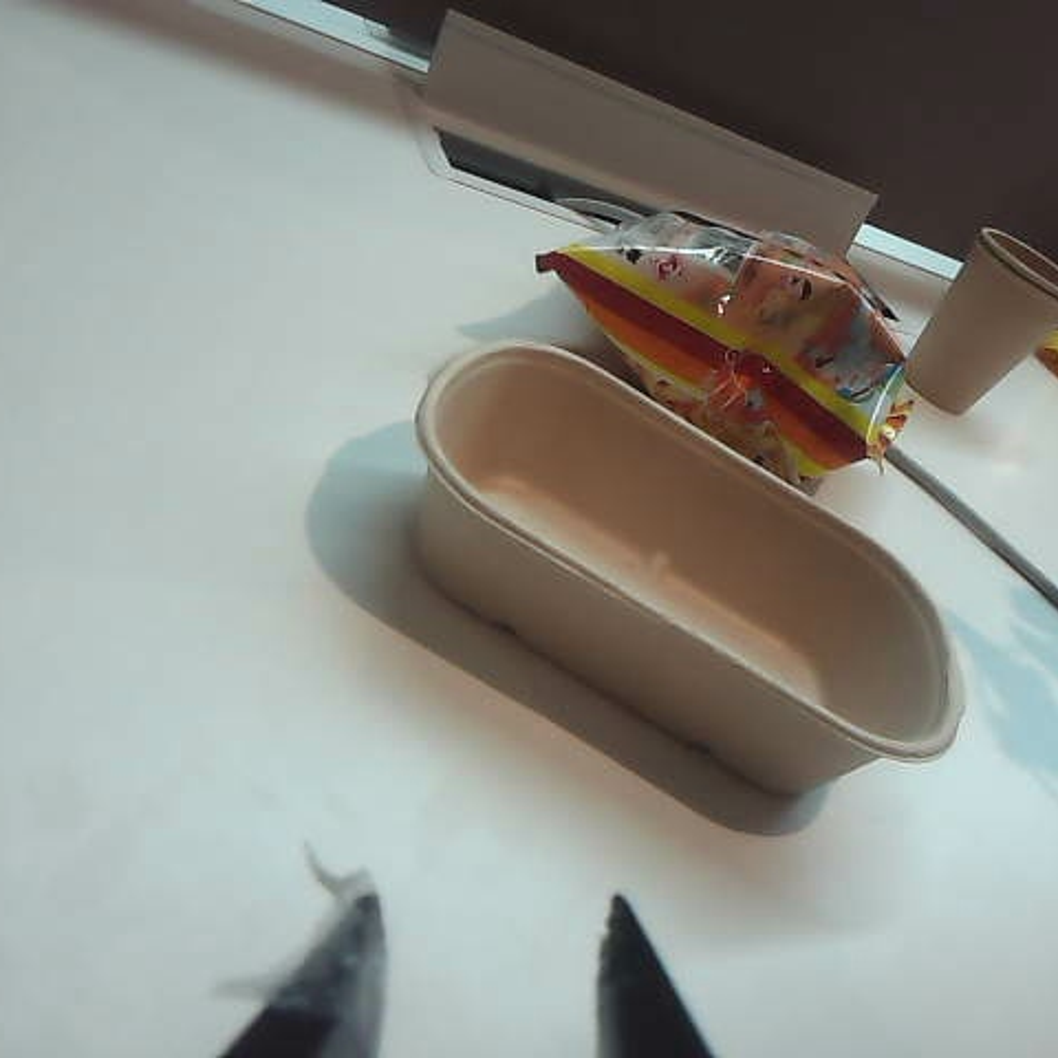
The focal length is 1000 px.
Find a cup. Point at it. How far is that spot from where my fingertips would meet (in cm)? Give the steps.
Where the fingertips would meet: pixel (489, 932), depth ≈ 9.5 cm
Cup: pixel (1012, 296), depth ≈ 60.3 cm
Ahead = object depth - fingertip depth = 60.3 - 9.5 = 50.8 cm
Right of the fingertips ≈ 26.4 cm
Down from the fingertips ≈ -17.9 cm
Total distance = √(ahead² + right² + down²) = √(50.8² + 26.4² + (-17.9)²) = 60.0 cm
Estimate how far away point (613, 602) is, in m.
0.27
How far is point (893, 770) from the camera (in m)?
0.35
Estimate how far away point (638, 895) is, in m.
0.26
